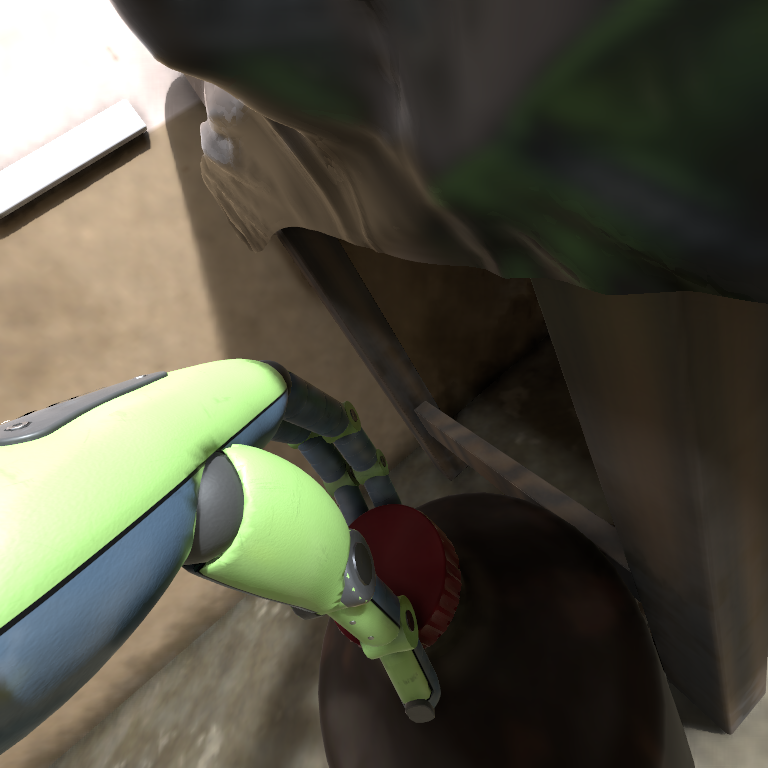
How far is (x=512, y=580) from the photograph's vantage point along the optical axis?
0.629 feet

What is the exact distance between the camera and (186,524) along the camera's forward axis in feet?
0.213

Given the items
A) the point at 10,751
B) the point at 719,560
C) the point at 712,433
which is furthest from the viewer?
the point at 10,751

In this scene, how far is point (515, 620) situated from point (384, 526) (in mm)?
74

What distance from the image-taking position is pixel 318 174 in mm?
120

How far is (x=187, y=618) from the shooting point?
1.924 feet

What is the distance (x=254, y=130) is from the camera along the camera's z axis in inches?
5.78

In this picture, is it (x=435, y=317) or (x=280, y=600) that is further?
(x=435, y=317)

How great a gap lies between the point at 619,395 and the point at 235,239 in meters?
0.453

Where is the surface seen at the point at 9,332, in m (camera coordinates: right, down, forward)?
(-0.386, -0.053, 0.395)

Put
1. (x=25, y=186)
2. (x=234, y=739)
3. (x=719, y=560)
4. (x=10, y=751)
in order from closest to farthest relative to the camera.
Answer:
(x=719, y=560) < (x=25, y=186) < (x=234, y=739) < (x=10, y=751)

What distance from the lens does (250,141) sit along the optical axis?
0.162m

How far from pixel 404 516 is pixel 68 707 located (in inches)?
28.11

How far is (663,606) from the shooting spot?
21.6 centimetres

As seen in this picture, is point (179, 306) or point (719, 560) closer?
point (719, 560)

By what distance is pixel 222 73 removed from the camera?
0.071 meters

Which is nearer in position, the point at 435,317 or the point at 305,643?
the point at 305,643

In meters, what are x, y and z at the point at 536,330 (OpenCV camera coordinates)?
(0.283, -0.099, 0.712)

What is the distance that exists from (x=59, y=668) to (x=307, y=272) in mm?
396

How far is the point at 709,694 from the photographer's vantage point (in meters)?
0.253

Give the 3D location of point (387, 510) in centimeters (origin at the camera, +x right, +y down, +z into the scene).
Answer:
(0.2, 6.1, 18.5)

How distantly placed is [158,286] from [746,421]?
0.504 metres
